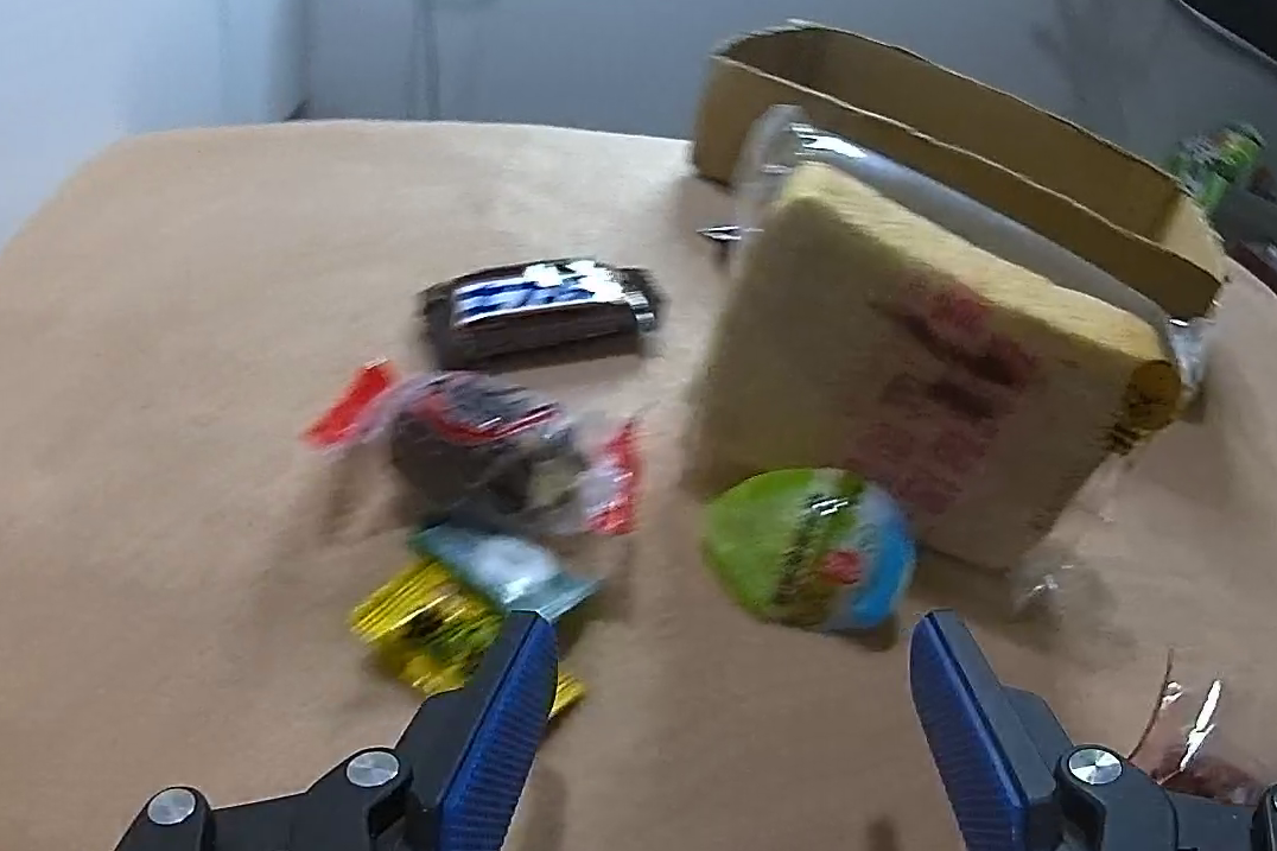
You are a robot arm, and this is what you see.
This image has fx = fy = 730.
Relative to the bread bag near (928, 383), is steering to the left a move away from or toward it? away from
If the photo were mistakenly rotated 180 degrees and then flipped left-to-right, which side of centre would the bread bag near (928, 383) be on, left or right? right
